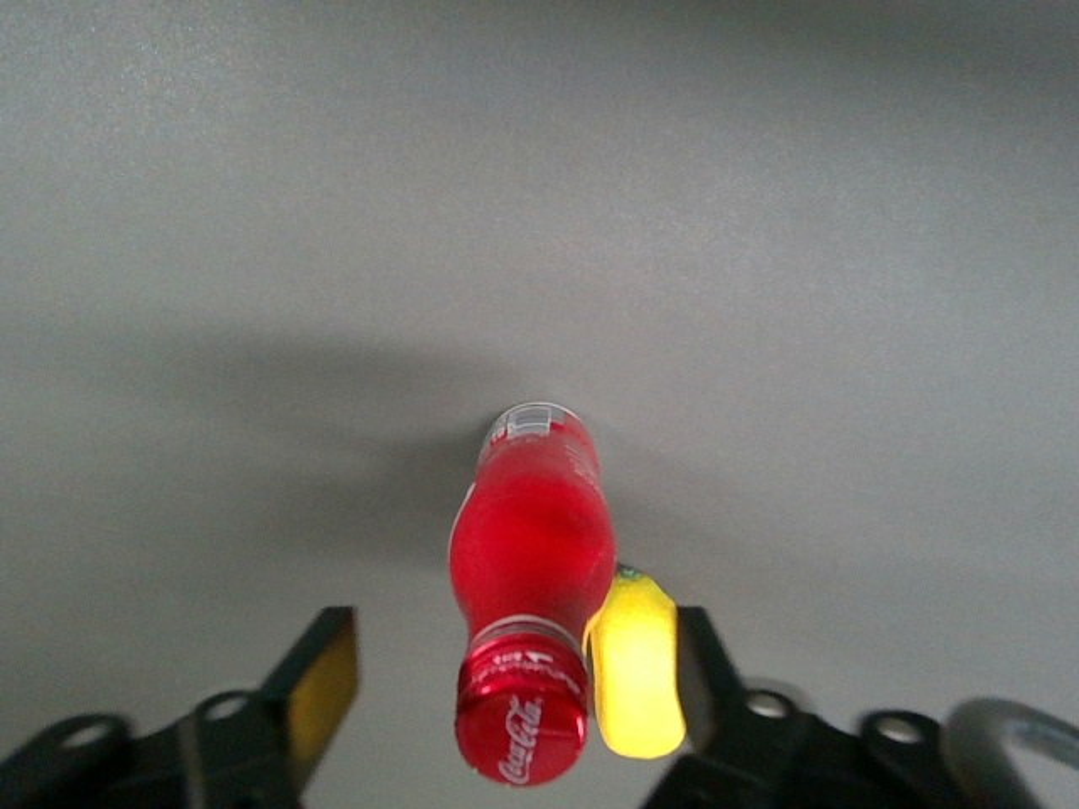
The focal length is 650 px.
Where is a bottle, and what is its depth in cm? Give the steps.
Pixel: (533, 535)
Edge pixels: (456, 594), (606, 594)
Size in pixels = 606 - 456 = 150 px
True size ≈ 3.8 cm
Depth = focal length * true size / size in pixels = 650 * 3.8 / 150 = 16.5 cm
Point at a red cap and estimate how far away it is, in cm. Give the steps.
Pixel: (523, 683)
Edge pixels: (458, 708), (586, 712)
Size in pixels = sqrt((586 - 458)^2 + (712 - 708)^2) = 128 px
True size ≈ 2.4 cm
Depth = focal length * true size / size in pixels = 650 * 2.4 / 128 = 12.2 cm
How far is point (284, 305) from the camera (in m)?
0.28
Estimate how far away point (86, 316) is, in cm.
27.7
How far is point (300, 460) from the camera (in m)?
0.29
